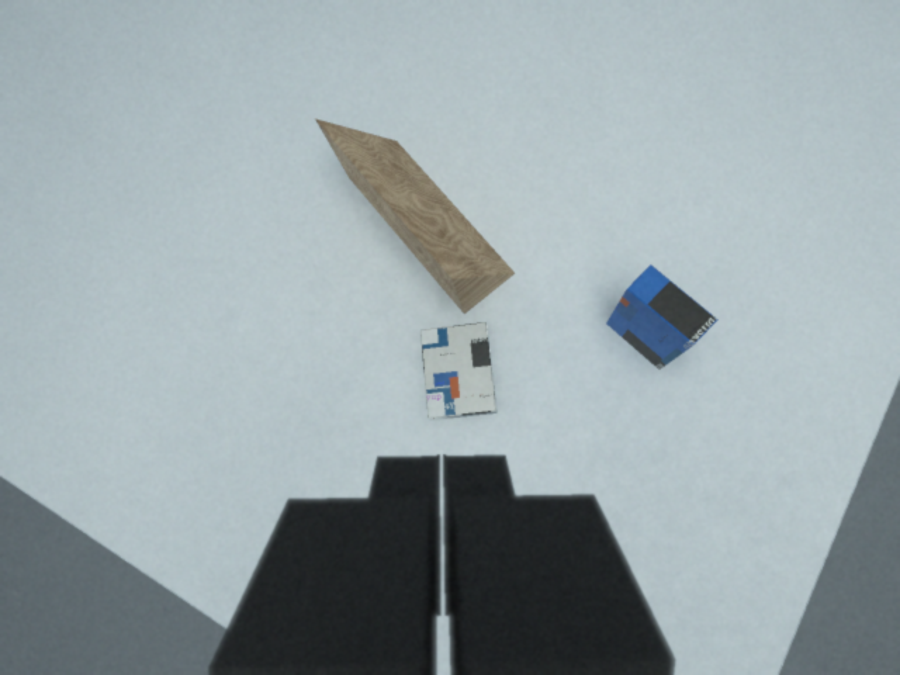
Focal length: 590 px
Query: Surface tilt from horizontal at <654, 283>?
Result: 0°
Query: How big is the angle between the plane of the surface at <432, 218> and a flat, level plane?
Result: 59°
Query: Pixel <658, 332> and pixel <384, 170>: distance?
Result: 0.226 metres
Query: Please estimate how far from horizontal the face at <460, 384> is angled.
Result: 0°
